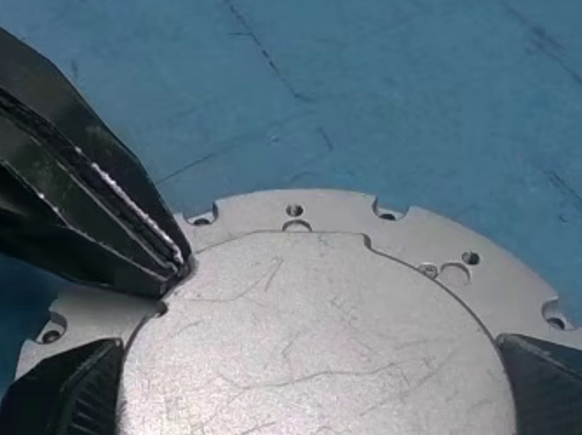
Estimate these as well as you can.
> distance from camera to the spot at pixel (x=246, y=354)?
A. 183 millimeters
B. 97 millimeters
B. 97 millimeters
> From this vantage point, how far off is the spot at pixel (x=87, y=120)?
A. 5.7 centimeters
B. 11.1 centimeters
B. 11.1 centimeters
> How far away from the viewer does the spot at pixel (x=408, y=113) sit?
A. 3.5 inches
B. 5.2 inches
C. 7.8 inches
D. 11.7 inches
C. 7.8 inches
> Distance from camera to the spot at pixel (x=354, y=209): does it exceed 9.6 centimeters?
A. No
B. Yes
B. Yes
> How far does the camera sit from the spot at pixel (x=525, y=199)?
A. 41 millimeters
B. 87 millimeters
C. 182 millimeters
C. 182 millimeters
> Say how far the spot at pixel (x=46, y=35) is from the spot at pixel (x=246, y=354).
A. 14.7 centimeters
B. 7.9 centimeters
A. 14.7 centimeters
